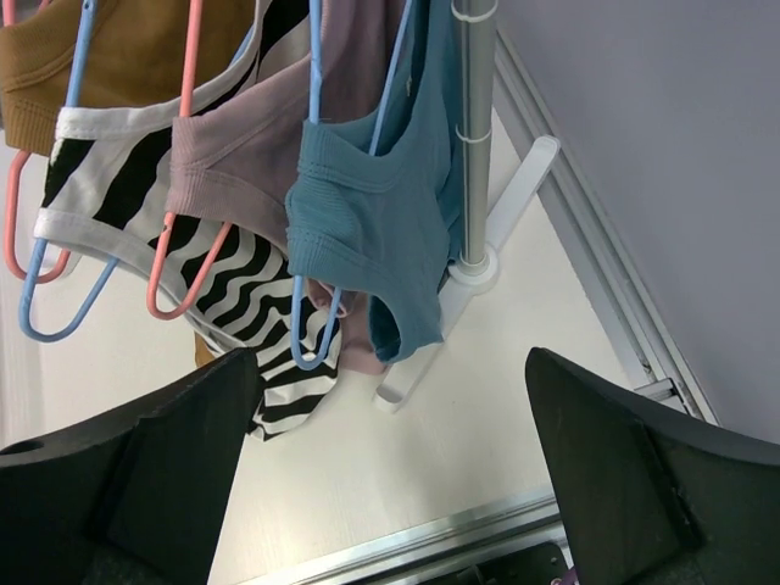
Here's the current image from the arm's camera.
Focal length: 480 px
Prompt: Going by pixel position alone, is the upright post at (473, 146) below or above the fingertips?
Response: above

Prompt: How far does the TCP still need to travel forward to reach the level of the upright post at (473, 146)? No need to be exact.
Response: around 0.19 m

